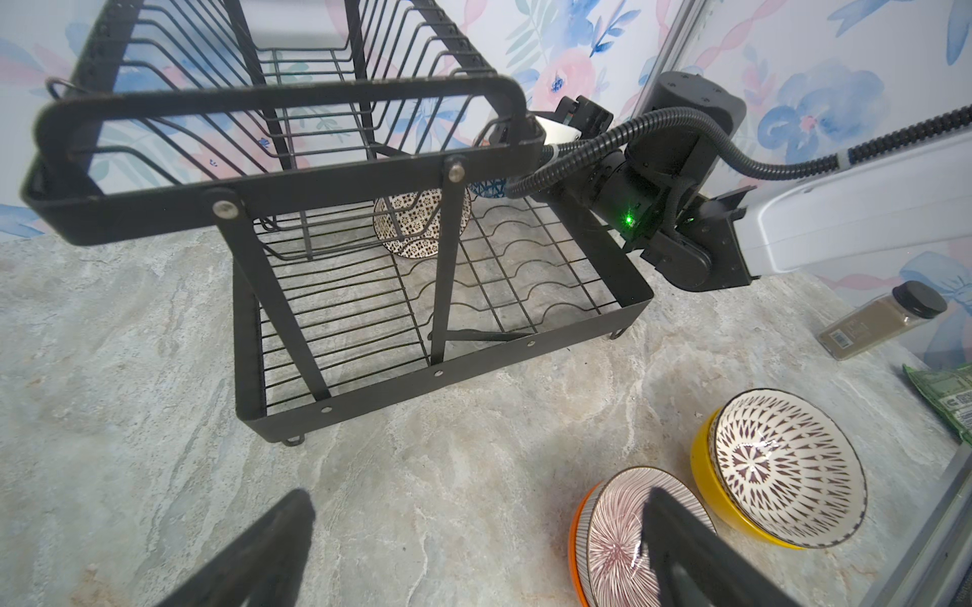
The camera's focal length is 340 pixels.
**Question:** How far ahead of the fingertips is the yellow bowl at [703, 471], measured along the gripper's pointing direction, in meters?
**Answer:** 0.145 meters along the approach axis.

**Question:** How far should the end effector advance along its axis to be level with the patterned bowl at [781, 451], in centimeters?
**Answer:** I'd say 16.6 centimeters.

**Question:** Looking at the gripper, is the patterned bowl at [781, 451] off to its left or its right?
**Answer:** Should be right.

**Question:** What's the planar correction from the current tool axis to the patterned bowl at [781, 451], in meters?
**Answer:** Move 0.289 meters right and 0.167 meters down.

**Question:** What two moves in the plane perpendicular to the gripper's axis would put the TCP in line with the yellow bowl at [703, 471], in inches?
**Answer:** Move the gripper 7.9 inches right and 6.5 inches down.

